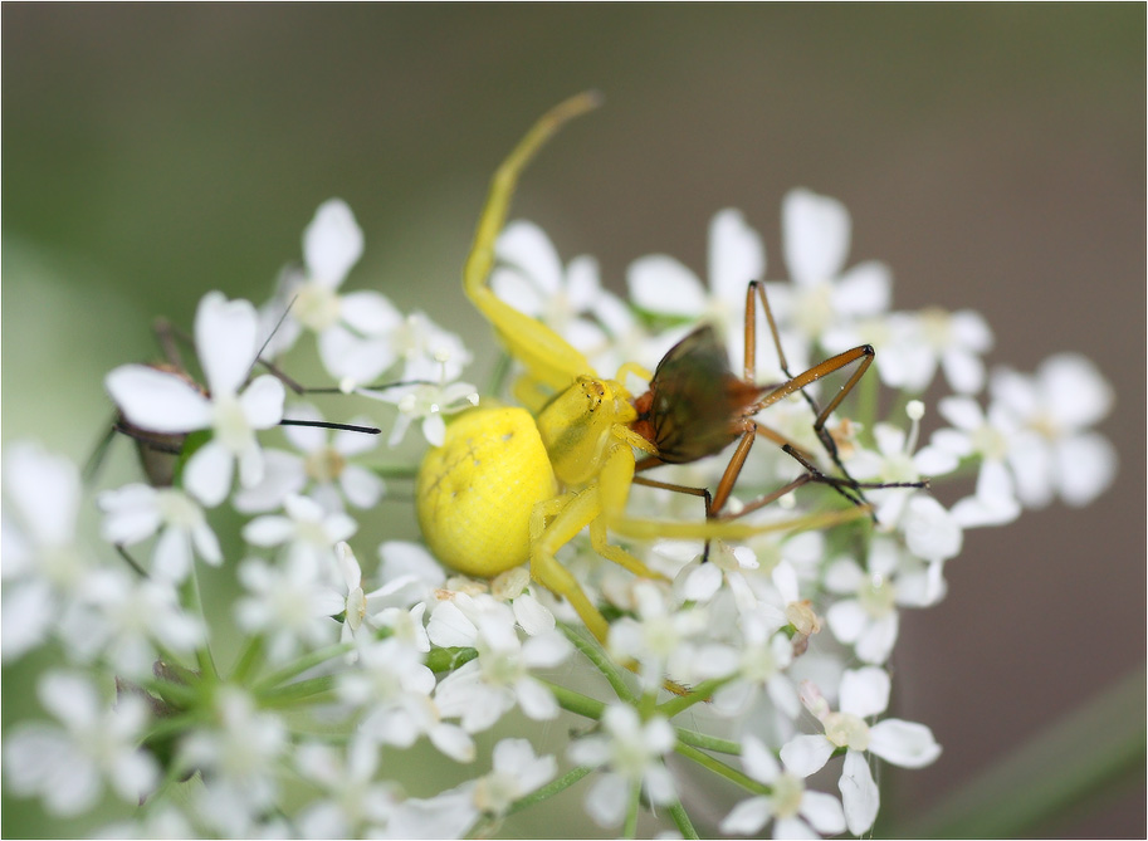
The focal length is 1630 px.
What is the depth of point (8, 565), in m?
0.051
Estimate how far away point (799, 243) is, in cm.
7.3
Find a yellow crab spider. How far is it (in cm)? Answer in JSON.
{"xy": [548, 448], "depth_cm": 6.1}
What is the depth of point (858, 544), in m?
0.064
